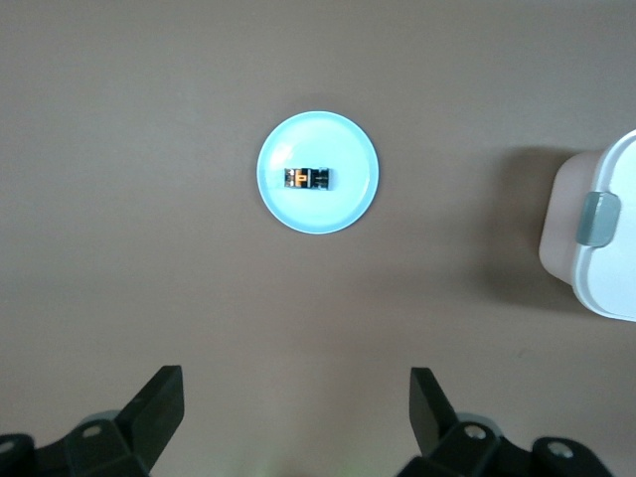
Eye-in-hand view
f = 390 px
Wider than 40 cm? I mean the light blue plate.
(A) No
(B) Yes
A
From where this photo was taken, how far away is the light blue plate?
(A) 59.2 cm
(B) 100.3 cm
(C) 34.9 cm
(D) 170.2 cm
A
